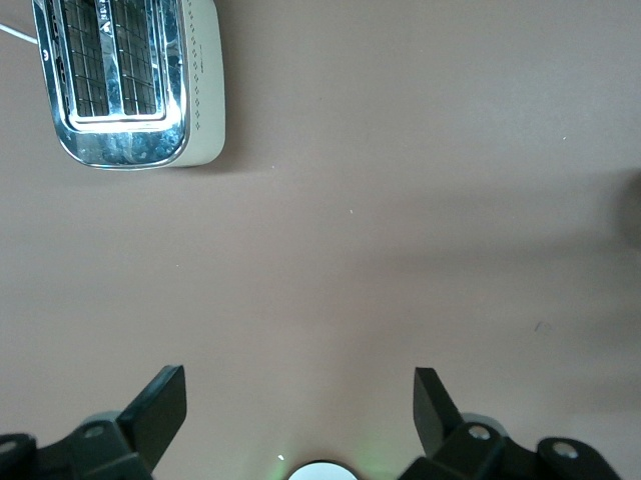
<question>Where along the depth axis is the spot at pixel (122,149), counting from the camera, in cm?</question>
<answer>43.3 centimeters from the camera.</answer>
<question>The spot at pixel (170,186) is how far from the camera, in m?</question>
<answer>Its depth is about 0.608 meters.</answer>
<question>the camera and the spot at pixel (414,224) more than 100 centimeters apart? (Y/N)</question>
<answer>N.</answer>
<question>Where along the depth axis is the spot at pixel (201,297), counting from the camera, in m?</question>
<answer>Somewhere near 0.648 meters.</answer>
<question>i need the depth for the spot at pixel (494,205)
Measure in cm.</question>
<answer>60.6 centimeters.</answer>
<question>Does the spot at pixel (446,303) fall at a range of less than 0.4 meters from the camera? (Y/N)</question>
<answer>N.</answer>
